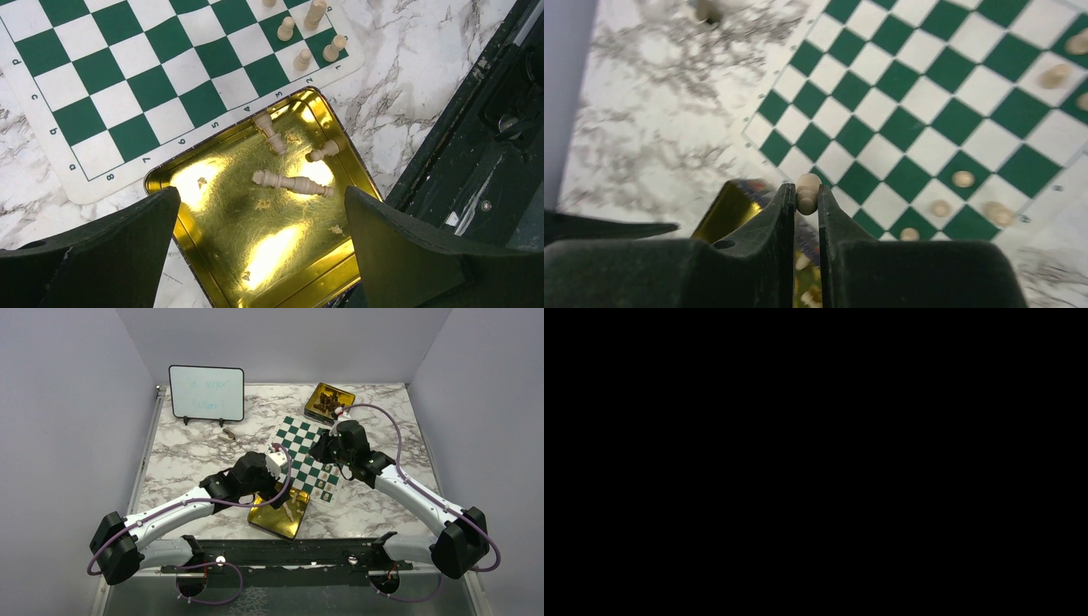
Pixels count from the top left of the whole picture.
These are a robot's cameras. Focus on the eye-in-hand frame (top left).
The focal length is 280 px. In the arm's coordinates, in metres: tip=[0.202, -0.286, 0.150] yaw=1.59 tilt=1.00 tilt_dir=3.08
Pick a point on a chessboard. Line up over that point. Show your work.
Chessboard: pixel (150, 86)
Where the gripper would land: (249, 192)
Offset right in the image ≈ -0.099 m
Offset up in the image ≈ 0.105 m
Image right, in the arm's axes = (cos(yaw), sin(yaw)) = (cos(1.59), sin(1.59)) = (-0.019, 1.000)
Image up, in the arm's axes = (-sin(yaw), cos(yaw)) = (-1.000, -0.019)
Move = offset right * image right + offset up * image up = -0.099 * (-0.019, 1.000) + 0.105 * (-1.000, -0.019) = (-0.103, -0.101) m
Goal = tip + move = (0.202, -0.286) + (-0.103, -0.101) = (0.099, -0.387) m
Length of the move = sqrt((-0.103)^2 + (-0.101)^2) = 0.144 m
Lined up before moving (within 0.02 m)? 0.144 >= 0.02, so no
